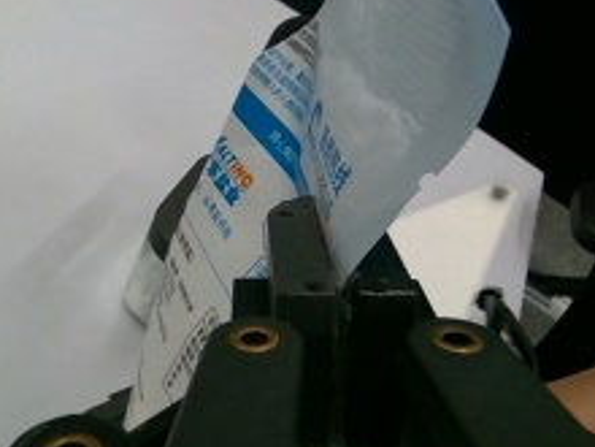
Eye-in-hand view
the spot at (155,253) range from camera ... 28.1 cm.
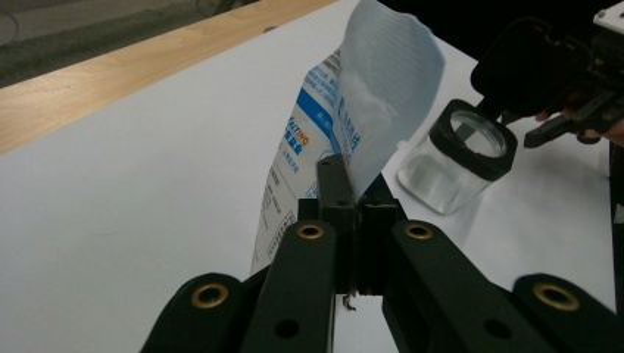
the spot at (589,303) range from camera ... 5.5 cm.
